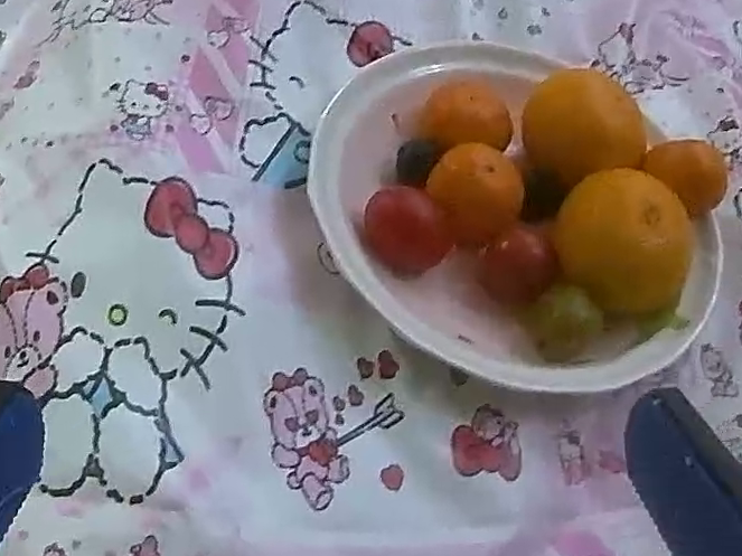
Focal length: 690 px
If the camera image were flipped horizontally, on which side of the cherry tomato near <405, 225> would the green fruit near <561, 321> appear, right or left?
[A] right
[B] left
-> B
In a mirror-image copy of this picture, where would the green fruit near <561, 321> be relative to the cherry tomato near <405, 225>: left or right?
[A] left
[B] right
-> A
